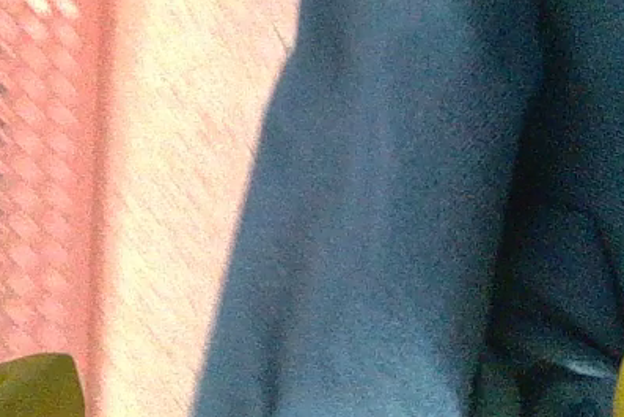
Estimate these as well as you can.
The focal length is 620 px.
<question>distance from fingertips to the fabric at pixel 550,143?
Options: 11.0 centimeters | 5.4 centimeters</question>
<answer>5.4 centimeters</answer>
